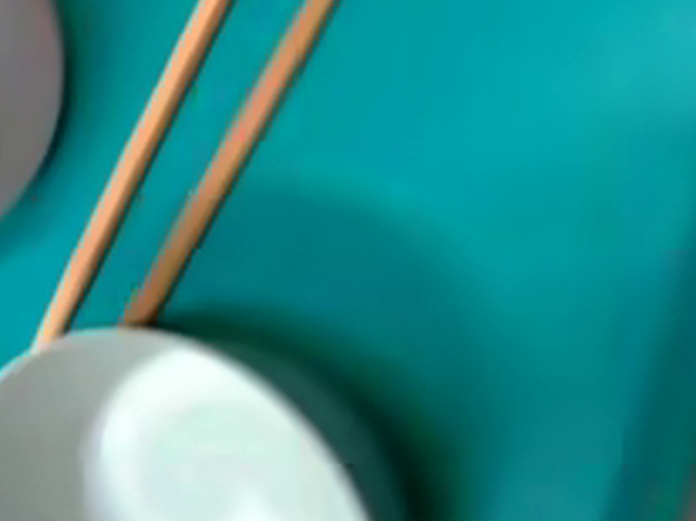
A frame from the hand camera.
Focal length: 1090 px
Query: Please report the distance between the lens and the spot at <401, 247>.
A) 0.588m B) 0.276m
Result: B
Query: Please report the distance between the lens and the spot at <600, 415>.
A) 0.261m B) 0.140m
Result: A
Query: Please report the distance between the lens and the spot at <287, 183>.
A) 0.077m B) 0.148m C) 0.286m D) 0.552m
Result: C
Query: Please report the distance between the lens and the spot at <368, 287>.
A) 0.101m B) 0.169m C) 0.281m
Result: C
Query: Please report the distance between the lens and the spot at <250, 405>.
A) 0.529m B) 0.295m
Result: B
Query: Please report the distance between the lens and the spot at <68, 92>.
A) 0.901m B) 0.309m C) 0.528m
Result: B
